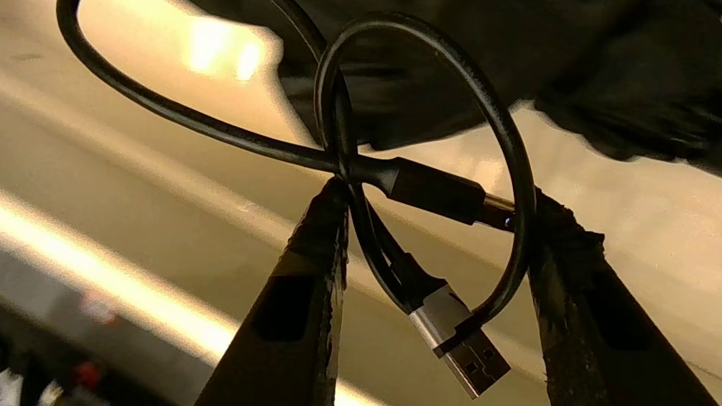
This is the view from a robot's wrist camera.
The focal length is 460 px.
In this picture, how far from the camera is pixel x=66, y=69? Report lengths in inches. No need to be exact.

around 11 inches

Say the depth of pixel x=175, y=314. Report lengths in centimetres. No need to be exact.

around 18 centimetres

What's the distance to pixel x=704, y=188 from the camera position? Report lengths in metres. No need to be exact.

around 0.21 metres

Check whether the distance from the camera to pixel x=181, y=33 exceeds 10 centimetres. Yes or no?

yes

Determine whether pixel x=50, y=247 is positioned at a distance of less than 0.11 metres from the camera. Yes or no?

no

